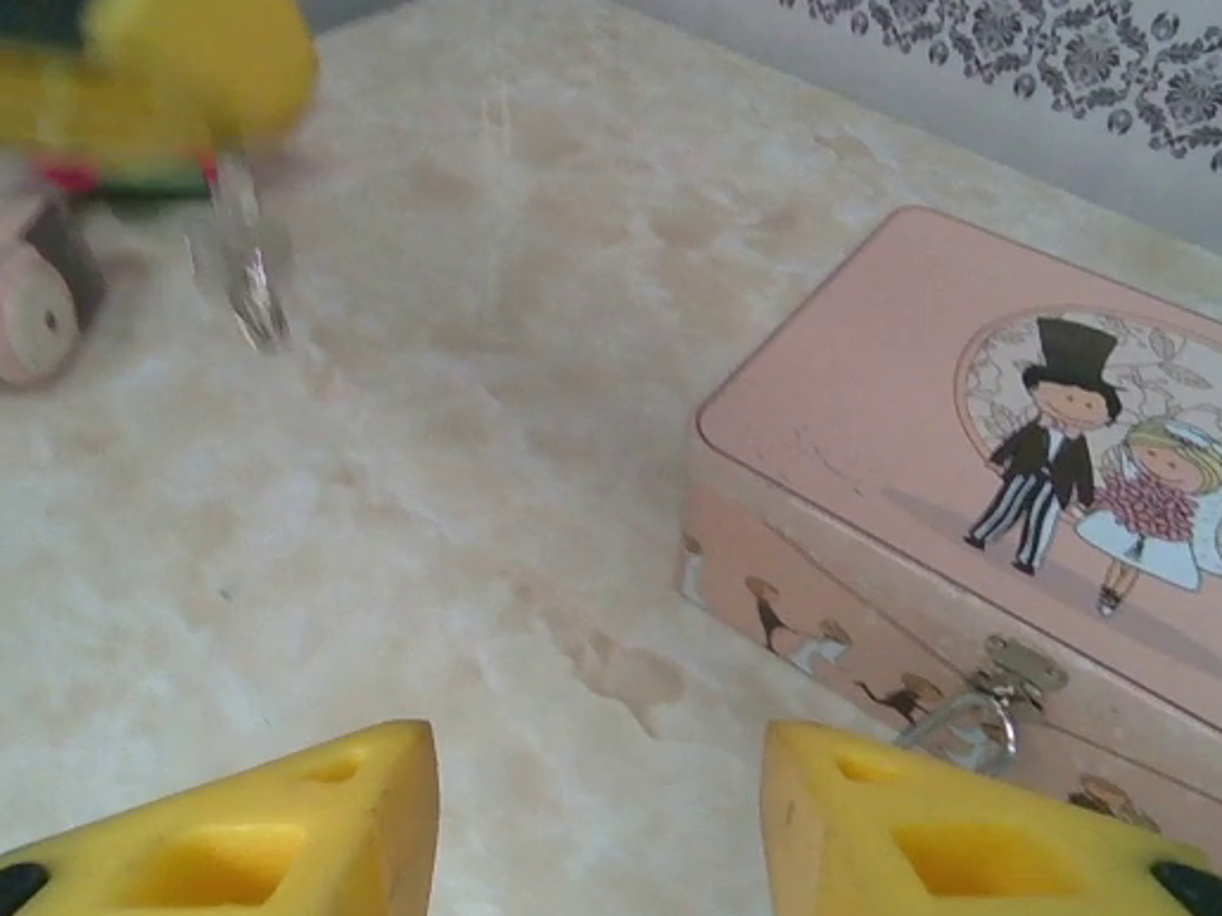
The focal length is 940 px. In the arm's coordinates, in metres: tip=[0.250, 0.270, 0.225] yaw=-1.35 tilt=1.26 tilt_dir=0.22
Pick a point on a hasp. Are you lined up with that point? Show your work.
Hasp: pixel (1000, 672)
Going straight down, the gripper lands: below the image
Offset right in the image ≈ 0.117 m
Offset up in the image ≈ 0.099 m
Image right, in the arm's axes = (cos(yaw), sin(yaw)) = (cos(-1.35), sin(-1.35)) = (0.219, -0.976)
Image up, in the arm's axes = (-sin(yaw), cos(yaw)) = (0.976, 0.219)
Move = offset right × image right + offset up × image up = 0.117 × (0.219, -0.976) + 0.099 × (0.976, 0.219) = (0.122, -0.093) m
Target = tip + move = (0.250, 0.270) + (0.122, -0.093) = (0.372, 0.177) m
Length of the move = √(0.122² + (-0.093)²) = 0.153 m
Lined up (within 0.02 m)? 0.153 ≥ 0.02, so no
